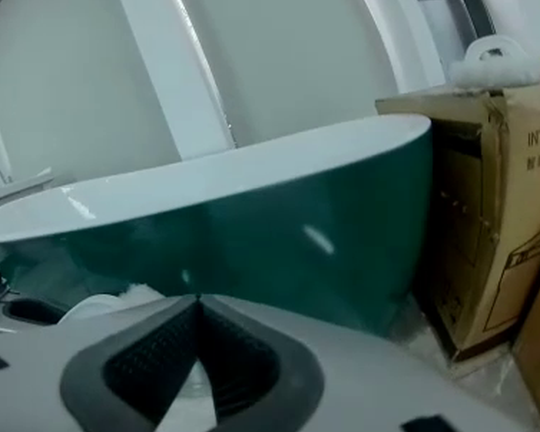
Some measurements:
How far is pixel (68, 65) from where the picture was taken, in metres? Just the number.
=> 0.658
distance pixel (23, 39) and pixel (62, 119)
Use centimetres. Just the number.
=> 72.7
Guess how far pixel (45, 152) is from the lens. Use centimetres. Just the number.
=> 83.5
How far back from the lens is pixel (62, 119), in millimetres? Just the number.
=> 775
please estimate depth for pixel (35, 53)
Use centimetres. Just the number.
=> 57.4
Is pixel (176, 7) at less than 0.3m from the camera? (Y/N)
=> N
